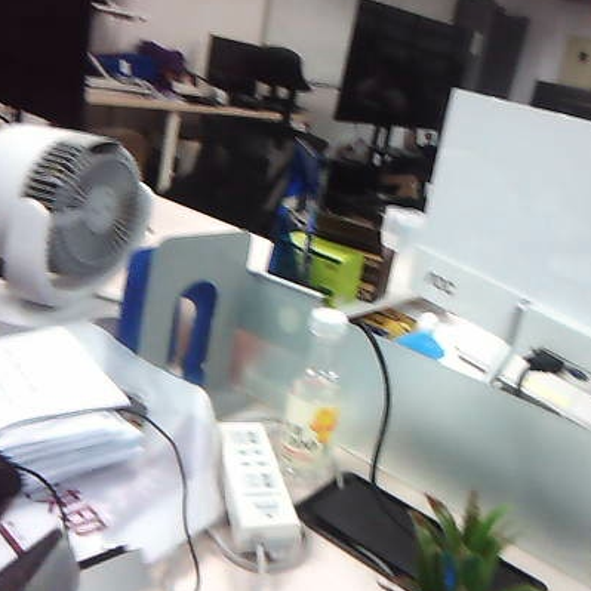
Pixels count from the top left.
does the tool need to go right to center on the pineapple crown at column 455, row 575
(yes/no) Yes
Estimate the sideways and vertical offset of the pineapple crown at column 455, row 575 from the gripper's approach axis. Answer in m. Right 0.033 m, down 0.195 m.
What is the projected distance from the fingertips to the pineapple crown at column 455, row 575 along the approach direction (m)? Roughly 0.129 m.
